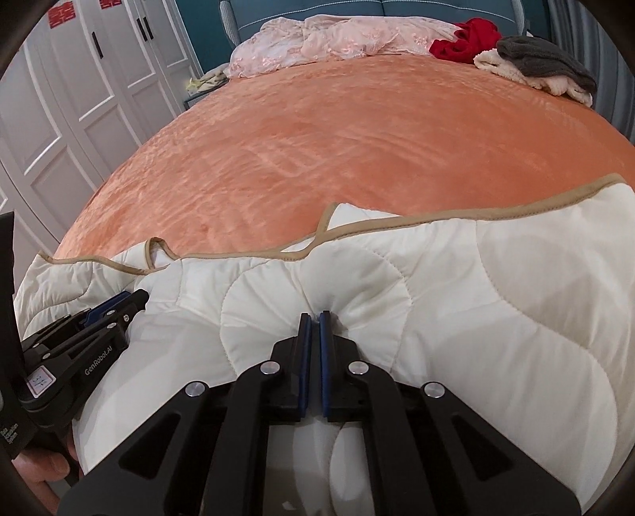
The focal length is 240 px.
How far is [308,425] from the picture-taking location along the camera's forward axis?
6.7 cm

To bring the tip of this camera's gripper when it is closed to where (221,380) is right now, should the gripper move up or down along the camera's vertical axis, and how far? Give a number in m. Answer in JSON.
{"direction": "down", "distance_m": 0.019}

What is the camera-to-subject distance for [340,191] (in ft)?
0.617

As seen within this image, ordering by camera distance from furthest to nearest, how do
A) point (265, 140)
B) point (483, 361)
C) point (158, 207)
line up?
1. point (265, 140)
2. point (158, 207)
3. point (483, 361)

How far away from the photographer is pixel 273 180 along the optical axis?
0.730ft

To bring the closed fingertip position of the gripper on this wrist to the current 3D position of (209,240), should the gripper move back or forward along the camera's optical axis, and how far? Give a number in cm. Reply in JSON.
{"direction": "forward", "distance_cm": 6.0}

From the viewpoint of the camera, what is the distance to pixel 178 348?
0.112 metres

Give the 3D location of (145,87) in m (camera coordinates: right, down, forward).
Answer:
(-1.054, -1.047, 0.937)

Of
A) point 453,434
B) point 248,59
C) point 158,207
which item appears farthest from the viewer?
point 248,59

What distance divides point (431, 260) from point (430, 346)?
42mm

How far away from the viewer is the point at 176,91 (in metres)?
1.200

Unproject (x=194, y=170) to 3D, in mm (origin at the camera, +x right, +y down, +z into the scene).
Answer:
(-170, -121, 293)

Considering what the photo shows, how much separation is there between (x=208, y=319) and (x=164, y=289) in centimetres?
5.6

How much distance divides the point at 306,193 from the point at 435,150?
13.4cm

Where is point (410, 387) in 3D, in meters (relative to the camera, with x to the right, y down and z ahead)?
(0.031, 0.043, 0.069)

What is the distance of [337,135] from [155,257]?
22.9cm

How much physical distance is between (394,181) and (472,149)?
106mm

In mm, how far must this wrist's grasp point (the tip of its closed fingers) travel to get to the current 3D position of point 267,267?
44

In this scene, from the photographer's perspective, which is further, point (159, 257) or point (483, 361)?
point (159, 257)

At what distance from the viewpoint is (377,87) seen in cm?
37.1

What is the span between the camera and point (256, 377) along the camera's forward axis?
69 mm

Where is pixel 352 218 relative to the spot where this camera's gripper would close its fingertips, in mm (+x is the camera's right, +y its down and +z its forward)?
(19, -59, 5)

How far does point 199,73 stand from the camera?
4.367 feet

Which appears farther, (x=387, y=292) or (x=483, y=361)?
(x=387, y=292)

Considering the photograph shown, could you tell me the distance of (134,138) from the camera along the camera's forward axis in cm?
97.2

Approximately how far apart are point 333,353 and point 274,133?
30.8 cm

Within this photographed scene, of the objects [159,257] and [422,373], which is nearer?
[422,373]
